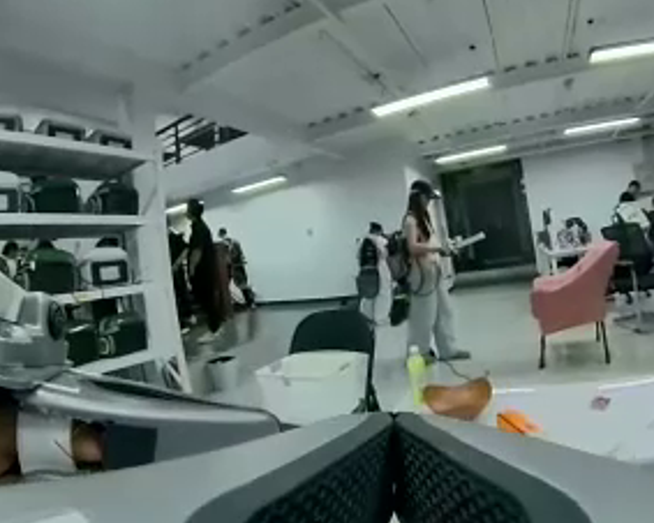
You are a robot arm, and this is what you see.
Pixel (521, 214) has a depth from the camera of 4.82 m.
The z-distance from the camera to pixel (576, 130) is 4.21 m.
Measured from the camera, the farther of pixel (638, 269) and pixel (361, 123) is pixel (361, 123).
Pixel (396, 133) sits 4.84 m from the camera.
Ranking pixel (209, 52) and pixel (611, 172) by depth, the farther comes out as pixel (611, 172).
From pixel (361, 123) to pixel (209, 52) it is 2.10 m.
